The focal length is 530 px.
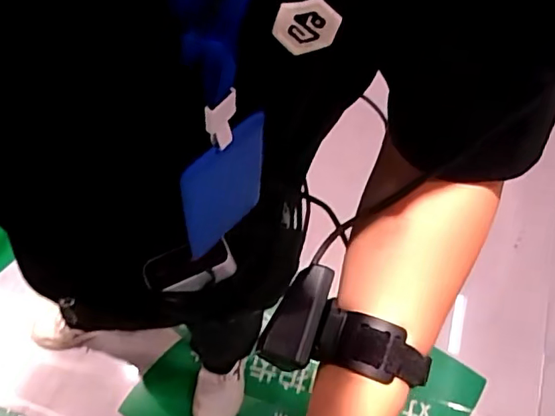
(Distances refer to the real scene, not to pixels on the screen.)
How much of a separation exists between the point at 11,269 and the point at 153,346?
489mm

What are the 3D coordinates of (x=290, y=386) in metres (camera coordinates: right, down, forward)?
(0.032, 0.453, 1.350)

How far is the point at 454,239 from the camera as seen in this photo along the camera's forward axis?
35.4 centimetres

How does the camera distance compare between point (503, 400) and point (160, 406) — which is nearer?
point (160, 406)

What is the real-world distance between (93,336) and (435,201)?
116.4 cm

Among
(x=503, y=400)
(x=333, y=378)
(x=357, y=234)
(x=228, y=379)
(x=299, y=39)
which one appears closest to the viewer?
(x=299, y=39)

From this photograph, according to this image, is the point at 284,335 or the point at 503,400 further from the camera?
the point at 503,400

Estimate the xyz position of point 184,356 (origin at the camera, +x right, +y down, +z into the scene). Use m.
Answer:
(-0.241, 0.384, 1.381)

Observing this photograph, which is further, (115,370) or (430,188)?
(115,370)

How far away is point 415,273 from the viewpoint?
1.139 feet

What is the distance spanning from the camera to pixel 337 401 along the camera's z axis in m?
0.320

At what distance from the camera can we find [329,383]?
1.099 feet

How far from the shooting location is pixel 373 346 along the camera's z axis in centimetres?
32.5

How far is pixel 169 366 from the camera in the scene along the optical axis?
53.93 inches

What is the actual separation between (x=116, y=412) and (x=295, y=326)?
1.186 meters

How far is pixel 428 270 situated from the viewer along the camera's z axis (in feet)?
1.142

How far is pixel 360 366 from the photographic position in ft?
1.074

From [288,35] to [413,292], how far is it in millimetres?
188

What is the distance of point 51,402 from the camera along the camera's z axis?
132.1 cm

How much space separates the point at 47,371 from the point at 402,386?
1.258 meters

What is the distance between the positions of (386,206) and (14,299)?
4.452ft

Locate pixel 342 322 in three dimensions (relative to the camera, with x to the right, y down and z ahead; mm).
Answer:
(42, 74, 346)

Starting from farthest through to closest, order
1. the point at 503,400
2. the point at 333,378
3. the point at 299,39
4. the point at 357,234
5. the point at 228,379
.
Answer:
the point at 503,400 > the point at 228,379 > the point at 357,234 > the point at 333,378 > the point at 299,39
